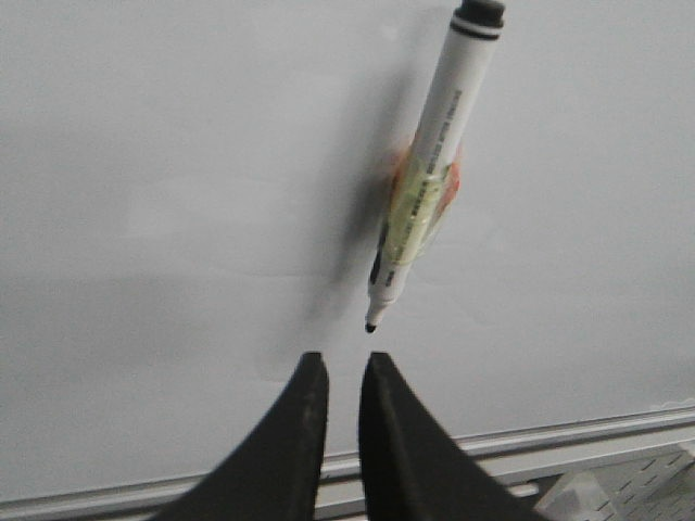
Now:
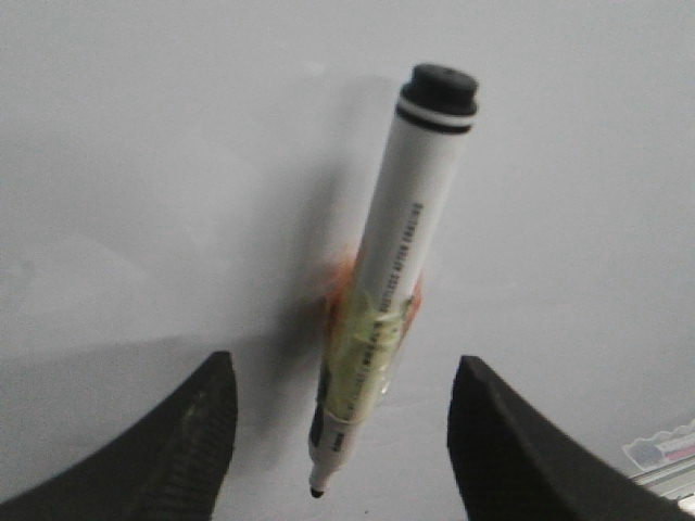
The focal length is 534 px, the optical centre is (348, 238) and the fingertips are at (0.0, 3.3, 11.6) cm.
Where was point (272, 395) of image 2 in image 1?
[344, 252]
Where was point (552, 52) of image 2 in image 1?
out of view
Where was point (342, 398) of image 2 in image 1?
[395, 243]
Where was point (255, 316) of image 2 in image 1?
[337, 187]
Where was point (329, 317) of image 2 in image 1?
[391, 186]
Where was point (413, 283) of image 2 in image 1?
[452, 154]
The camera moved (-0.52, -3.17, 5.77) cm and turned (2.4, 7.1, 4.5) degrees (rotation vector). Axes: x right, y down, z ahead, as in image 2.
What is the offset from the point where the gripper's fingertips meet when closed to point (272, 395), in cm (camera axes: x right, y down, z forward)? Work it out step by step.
In image 1: (344, 252)
Lens distortion: small
Without the rotation = (344, 252) rotated by (-2.4, -7.1, -4.5) degrees = (279, 278)
Disparity in y = 278 − 395 = -117 px
Pixels from centre = 278 − 238 = 40 px
Depth = (focal length × move down − pixels from centre × move ahead) ÷ disparity = (534 × (-3.17) − 40 × 5.77) ÷ (-117) = (-1692.78 − 230.8) ÷ (-117) = -1923.58 ÷ (-117) = 16.4 cm
Right of the camera = (x − centre x) × depth ÷ focal length = (272 − 348) × 16.4 ÷ 534 = -2.3 cm
Down from the camera = (y − centre y) × depth ÷ focal length = (395 − 238) × 16.4 ÷ 534 = 4.8 cm
Offset = (right, down, depth) − fingertips = (-2.3, 4.8, 16.4) − (0.0, 3.3, 11.6) = (-2.3, 1.5, 4.8) cm
Would closing now pinch that exact spot? no
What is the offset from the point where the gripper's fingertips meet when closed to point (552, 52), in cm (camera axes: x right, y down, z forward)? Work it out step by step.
In image 1: out of view, so can't triangulate
Depth ≈ 13.4 cm
Right of the camera = (x − centre x) × depth ÷ focal length = (552 − 348) × 13.4 ÷ 534 = 5.1 cm
Down from the camera = (y − centre y) × depth ÷ focal length = (52 − 238) × 13.4 ÷ 534 = -4.7 cm
Offset = (right, down, depth) − fingertips = (5.1, -4.7, 13.4) − (0.0, 3.3, 11.6) = (5.1, -8.0, 1.8) cm
Would closing now pinch that exact spot? no
